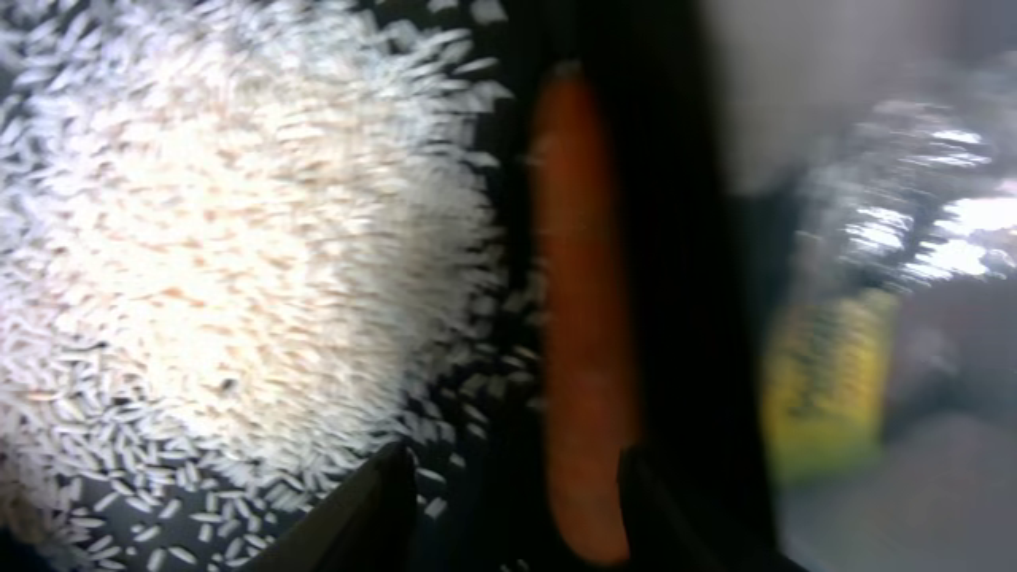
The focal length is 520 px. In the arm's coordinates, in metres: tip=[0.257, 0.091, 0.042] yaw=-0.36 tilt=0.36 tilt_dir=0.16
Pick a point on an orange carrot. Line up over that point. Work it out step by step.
Orange carrot: pixel (591, 363)
Spot straight below the gripper: (451, 361)
Gap right in the picture ≈ 0.033 m
Gap up in the picture ≈ 0.004 m
Picture right, in the arm's axes = (cos(yaw), sin(yaw)) = (cos(-0.36), sin(-0.36)) = (0.936, -0.352)
Picture up, in the arm's axes = (-sin(yaw), cos(yaw)) = (0.352, 0.936)
Move = gap right * picture right + gap up * picture up = 0.033 * (0.936, -0.352) + 0.004 * (0.352, 0.936) = (0.032, -0.008) m
New position = tip + move = (0.257, 0.091) + (0.032, -0.008) = (0.289, 0.083) m
Length of the move = sqrt(0.032^2 + (-0.008)^2) = 0.033 m
Already lined up (within 0.02 m)? 0.033 >= 0.02, so no
